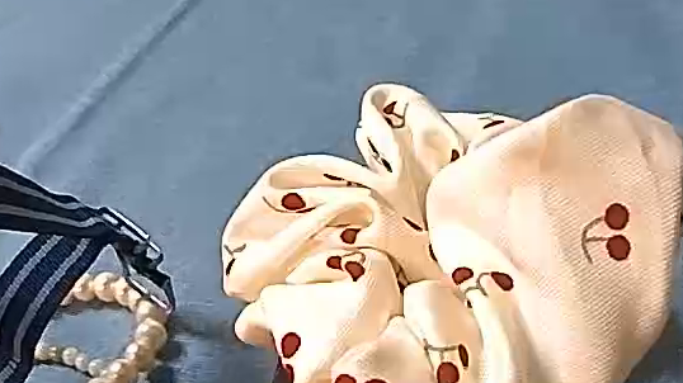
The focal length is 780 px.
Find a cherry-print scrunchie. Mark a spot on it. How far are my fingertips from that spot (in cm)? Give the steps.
Where the fingertips would meet: pixel (390, 372), depth ≈ 12.9 cm
Cherry-print scrunchie: pixel (457, 299), depth ≈ 9.8 cm
Forward = object depth - fingertip depth = 9.8 - 12.9 = -3.1 cm
Right of the fingertips ≈ 0.8 cm
Down from the fingertips ≈ -1.8 cm
Straight-line distance = sqrt(forward^2 + right^2 + down^2) = sqrt((-3.1)^2 + 0.8^2 + (-1.8)^2) = 3.7 cm
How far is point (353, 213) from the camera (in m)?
0.118
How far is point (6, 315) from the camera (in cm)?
18.7
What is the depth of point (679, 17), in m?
0.339
